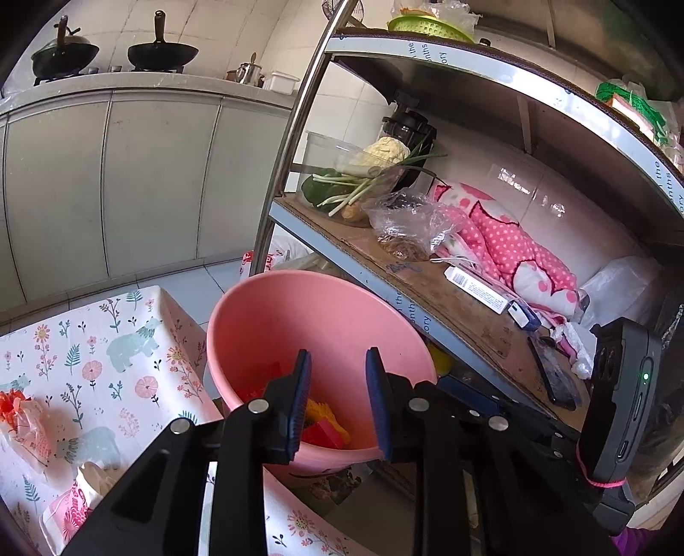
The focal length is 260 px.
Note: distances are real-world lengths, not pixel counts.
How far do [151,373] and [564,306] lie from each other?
27.55 inches

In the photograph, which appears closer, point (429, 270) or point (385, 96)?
point (429, 270)

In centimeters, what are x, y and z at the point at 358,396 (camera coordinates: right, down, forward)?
(2.6, 15.1, 35.6)

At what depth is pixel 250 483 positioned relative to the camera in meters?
0.048

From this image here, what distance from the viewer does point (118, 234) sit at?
66.2 cm

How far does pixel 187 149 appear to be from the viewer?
27.29 inches

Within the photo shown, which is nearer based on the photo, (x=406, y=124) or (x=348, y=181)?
(x=348, y=181)

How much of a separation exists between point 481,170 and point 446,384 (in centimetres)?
65.0

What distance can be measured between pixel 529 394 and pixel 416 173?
1.661ft

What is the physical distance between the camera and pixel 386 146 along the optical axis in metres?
0.469

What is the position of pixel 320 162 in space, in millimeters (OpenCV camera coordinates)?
(-39, -253, 478)

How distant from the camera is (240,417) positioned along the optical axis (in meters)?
0.071

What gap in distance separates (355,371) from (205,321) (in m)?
0.697

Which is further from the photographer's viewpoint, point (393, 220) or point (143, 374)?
point (393, 220)

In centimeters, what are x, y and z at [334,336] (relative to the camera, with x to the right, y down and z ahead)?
(-0.8, 6.3, 36.2)

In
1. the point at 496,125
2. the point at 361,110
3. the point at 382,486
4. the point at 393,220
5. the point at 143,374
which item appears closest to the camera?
the point at 143,374

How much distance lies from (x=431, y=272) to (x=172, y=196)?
0.874 meters

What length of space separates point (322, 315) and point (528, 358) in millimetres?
335

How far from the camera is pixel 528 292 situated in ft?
1.584

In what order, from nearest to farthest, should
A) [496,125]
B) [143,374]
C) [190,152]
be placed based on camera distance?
1. [143,374]
2. [496,125]
3. [190,152]

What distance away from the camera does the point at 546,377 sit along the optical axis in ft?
0.962

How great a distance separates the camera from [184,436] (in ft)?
0.200

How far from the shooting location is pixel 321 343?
37.0 centimetres
